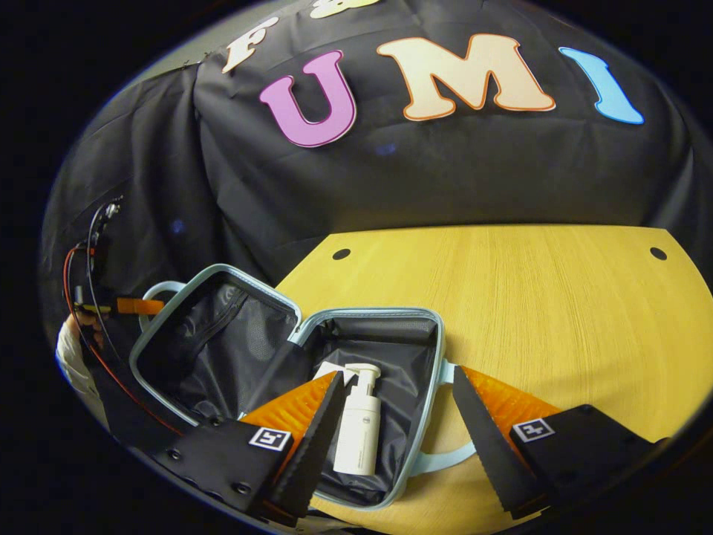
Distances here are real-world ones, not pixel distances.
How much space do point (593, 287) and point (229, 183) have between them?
3.697 feet

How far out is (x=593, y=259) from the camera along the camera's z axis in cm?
32.3

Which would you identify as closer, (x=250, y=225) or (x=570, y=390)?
(x=570, y=390)

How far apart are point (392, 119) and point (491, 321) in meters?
0.54

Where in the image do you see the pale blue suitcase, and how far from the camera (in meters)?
(289,350), 0.325 meters

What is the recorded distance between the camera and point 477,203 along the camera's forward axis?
0.53 metres

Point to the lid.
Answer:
[207, 342]

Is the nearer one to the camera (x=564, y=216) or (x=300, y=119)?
(x=564, y=216)

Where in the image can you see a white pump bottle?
(358,432)

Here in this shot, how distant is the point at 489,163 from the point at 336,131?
39.6 cm

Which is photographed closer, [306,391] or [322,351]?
[306,391]

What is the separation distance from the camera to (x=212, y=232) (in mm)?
798

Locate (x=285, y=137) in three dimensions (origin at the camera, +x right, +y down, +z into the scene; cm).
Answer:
(-22.6, -43.1, 58.8)

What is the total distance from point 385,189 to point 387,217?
94 millimetres

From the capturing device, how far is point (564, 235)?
419 millimetres

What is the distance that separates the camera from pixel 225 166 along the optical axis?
0.72m

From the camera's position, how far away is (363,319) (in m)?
0.34

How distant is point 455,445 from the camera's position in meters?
0.18

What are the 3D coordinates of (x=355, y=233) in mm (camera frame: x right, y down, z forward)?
(-5, -123, 759)

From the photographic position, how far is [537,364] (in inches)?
9.10

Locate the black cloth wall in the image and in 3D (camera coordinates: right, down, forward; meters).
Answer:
(438, 178), at (0.197, -0.254, 0.531)
